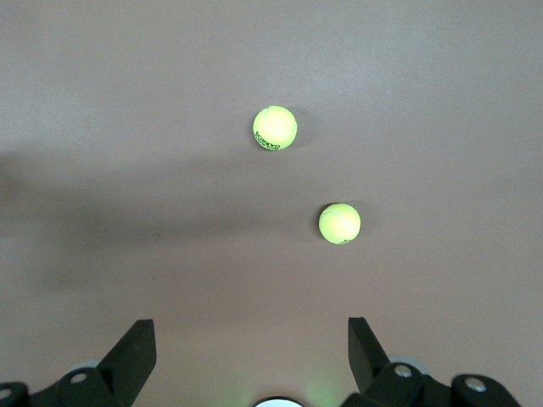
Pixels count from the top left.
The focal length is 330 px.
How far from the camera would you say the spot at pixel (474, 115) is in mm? 526 millimeters
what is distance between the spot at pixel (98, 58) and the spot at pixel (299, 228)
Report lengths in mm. 433 millimeters
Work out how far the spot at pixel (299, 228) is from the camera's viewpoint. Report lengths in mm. 588 millimeters
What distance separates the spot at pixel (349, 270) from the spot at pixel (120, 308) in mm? 450 millimeters
